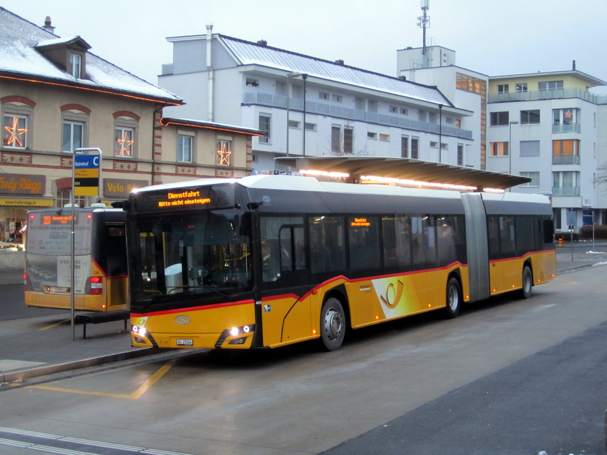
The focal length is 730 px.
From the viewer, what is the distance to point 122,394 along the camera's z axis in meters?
9.40

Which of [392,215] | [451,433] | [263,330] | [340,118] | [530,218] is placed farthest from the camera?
[340,118]

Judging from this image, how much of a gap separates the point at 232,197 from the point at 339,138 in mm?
46014

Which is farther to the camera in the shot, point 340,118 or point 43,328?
point 340,118

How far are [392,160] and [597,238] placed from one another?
6736 centimetres

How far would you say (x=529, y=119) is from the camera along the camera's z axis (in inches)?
3146

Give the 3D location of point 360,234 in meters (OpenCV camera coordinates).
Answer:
(1.06, 0.14, 13.53)

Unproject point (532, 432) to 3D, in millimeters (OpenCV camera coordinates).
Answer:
(2209, 1974, 7041)

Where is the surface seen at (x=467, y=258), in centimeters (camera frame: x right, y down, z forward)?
(406, 76, 1806)

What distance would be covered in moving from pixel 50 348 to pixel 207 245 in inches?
152

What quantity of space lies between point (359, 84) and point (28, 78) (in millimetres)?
34916

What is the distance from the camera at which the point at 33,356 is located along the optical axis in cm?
1169

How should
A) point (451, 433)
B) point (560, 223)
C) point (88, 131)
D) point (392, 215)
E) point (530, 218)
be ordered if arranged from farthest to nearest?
point (560, 223) > point (88, 131) > point (530, 218) > point (392, 215) > point (451, 433)

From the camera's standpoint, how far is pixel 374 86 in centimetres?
6390

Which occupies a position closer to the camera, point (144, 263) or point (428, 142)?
point (144, 263)

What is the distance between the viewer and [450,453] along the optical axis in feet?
21.1

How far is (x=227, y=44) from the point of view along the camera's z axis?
5450 cm

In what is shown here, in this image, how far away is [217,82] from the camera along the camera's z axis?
54.4 m

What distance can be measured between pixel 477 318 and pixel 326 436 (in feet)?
34.7

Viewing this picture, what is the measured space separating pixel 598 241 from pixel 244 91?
41251 mm

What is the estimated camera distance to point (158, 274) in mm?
11127

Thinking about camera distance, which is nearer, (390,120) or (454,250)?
(454,250)

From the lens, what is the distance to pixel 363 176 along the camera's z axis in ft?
52.0
